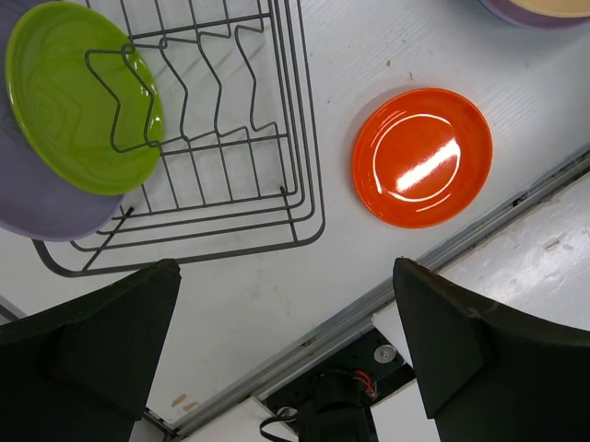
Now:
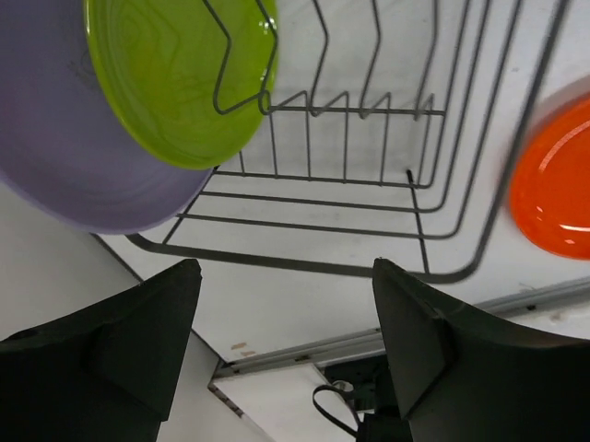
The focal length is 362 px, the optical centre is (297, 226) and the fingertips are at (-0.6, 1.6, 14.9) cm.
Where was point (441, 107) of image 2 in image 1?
[284, 130]
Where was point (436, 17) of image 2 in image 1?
[250, 66]
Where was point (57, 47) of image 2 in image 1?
out of view
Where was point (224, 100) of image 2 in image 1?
[121, 144]
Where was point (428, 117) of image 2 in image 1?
[277, 140]
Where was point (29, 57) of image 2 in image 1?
out of view
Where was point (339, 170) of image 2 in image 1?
[227, 195]
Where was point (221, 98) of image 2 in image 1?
[119, 142]
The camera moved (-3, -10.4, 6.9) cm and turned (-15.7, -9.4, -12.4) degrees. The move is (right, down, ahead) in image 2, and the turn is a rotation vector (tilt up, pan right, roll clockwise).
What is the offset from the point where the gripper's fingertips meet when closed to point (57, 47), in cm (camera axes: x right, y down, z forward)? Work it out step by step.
Match in image 1: out of view, so can't triangulate
Depth ≈ 16.6 cm
Right of the camera ≈ -11.2 cm
Down from the camera ≈ -8.3 cm
Offset = (right, down, depth) − fingertips = (-11.2, -8.3, 16.6) − (-0.6, 1.6, 14.9) = (-10.6, -9.9, 1.7) cm
Between the fingers? no
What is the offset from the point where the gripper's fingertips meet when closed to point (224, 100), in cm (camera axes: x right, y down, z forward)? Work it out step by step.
Match in image 1: (121, 144)
Lens distortion: small
With the camera's turn undone = (121, 144) rotated by (15.7, 9.4, 12.4) degrees = (207, 6)
Parallax in y = 6 − 100 = -94 px
Pixels from centre = 6 − 226 = -220 px
Depth = (focal length × move down − pixels from centre × move ahead) ÷ parallax = (362 × (-10.4) − (-220) × 6.9) ÷ (-94) = (-3764.8 − (-1518)) ÷ (-94) = -2246.8 ÷ (-94) = 23.9 cm
Right of the camera = (x − centre x) × depth ÷ focal length = (224 − 297) × 23.9 ÷ 362 = -4.8 cm
Down from the camera = (y − centre y) × depth ÷ focal length = (100 − 226) × 23.9 ÷ 362 = -8.3 cm
Offset = (right, down, depth) − fingertips = (-4.8, -8.3, 23.9) − (-0.6, 1.6, 14.9) = (-4.2, -9.9, 9.0) cm
Between the fingers? no
